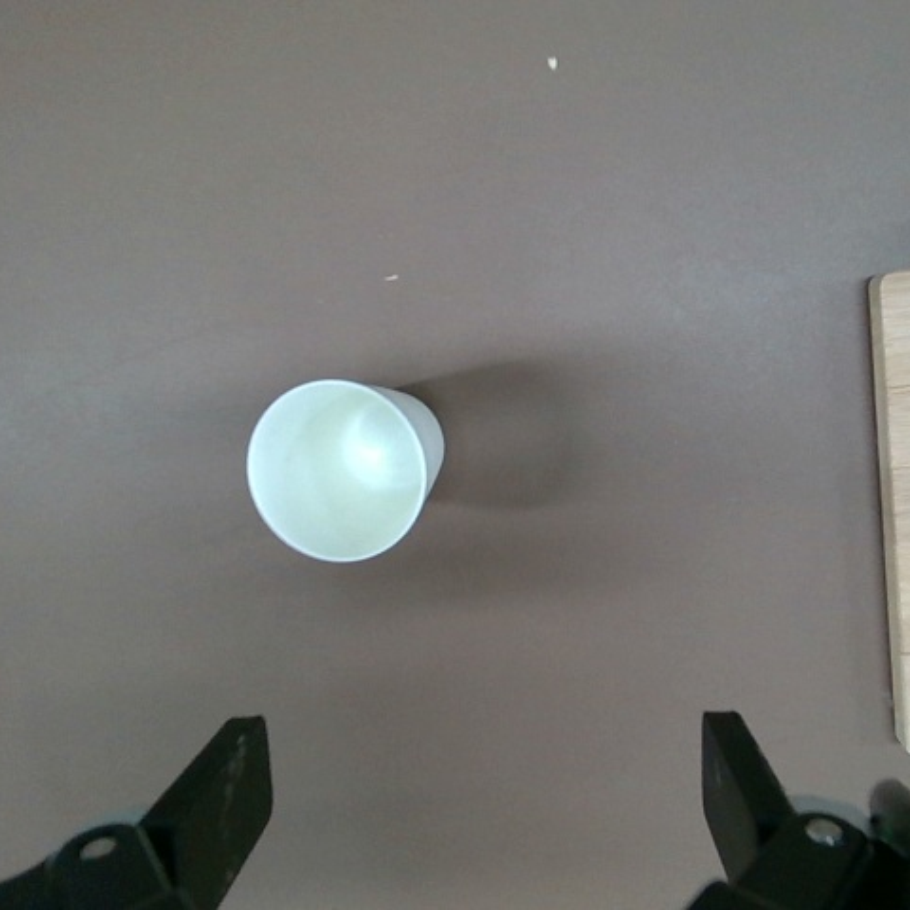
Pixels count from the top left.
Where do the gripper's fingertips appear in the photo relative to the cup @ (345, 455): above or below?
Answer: below
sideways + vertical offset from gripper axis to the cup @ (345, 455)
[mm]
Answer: 84 mm to the left, then 35 mm up
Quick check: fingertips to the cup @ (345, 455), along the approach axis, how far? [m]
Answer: ~0.223 m
